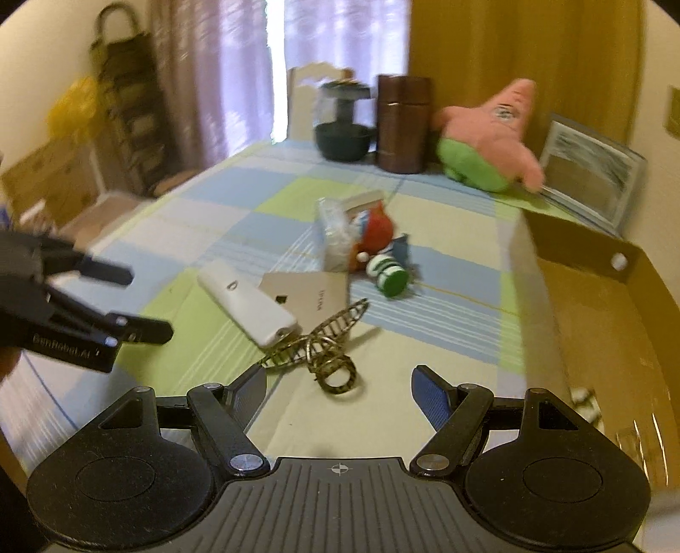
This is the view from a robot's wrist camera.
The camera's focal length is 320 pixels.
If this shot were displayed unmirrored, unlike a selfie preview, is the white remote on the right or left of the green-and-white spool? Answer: left
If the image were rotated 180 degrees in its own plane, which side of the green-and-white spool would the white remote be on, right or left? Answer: right
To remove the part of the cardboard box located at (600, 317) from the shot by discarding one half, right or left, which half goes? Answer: right
